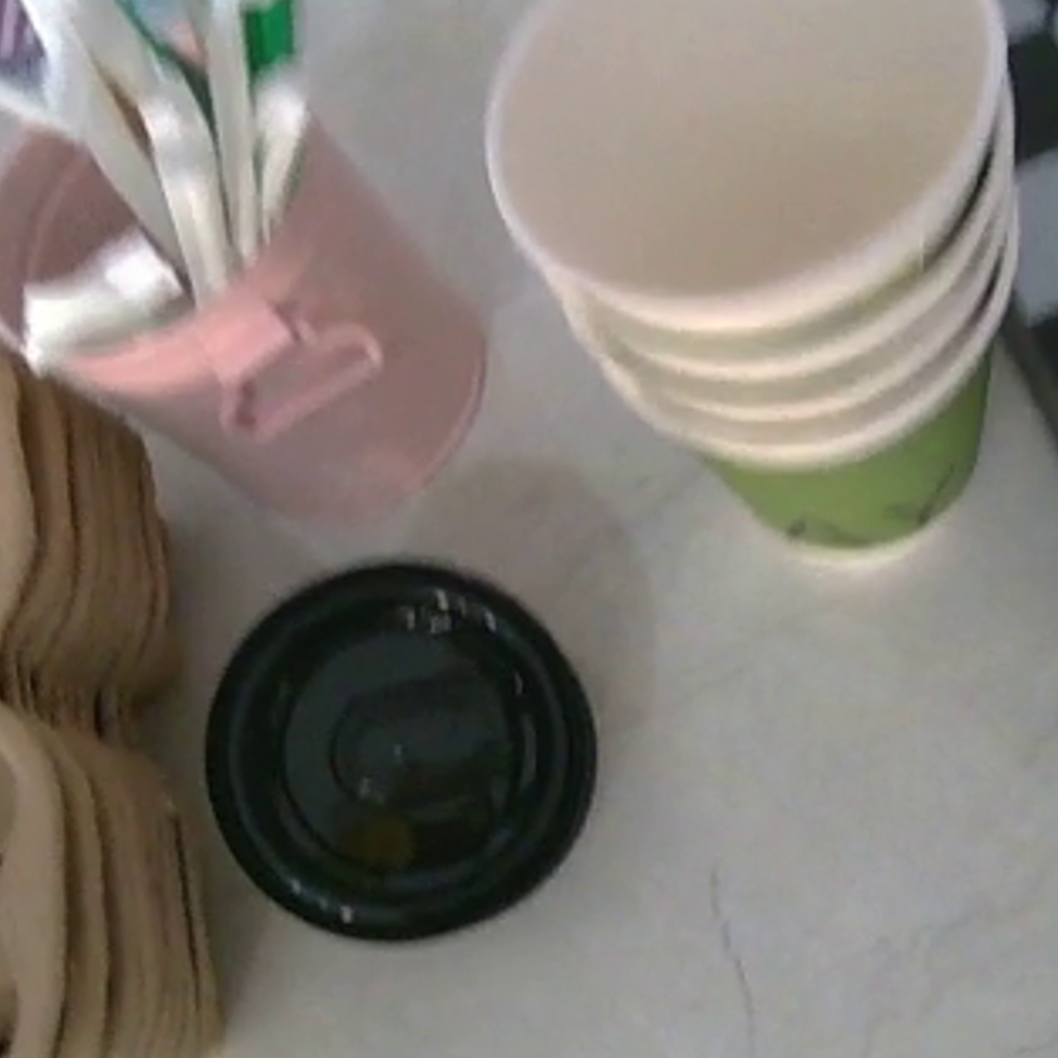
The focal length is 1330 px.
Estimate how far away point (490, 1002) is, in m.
0.343
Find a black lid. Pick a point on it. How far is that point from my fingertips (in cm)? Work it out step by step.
Where the fingertips would meet: pixel (605, 1020), depth ≈ 9.3 cm
Black lid: pixel (402, 753), depth ≈ 33.0 cm
Ahead = object depth - fingertip depth = 33.0 - 9.3 = 23.7 cm
Right of the fingertips ≈ -4.7 cm
Down from the fingertips ≈ 2.3 cm
Total distance = √(ahead² + right² + down²) = √(23.7² + (-4.7)² + 2.3²) = 24.3 cm
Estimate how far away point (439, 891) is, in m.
0.315
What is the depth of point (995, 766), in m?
0.326
